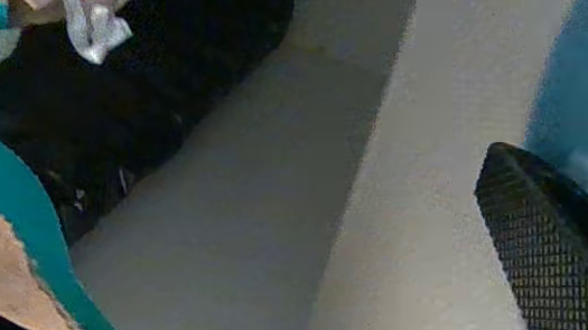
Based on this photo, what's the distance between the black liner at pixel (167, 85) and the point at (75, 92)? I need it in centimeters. 5.5 centimeters
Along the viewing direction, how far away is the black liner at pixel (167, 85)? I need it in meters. 0.403 meters
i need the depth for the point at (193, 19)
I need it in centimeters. 43.4 centimeters
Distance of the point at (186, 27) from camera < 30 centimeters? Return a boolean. false
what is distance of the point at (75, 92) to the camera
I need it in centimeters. 36.8 centimeters
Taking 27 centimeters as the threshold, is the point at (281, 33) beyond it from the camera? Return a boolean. true
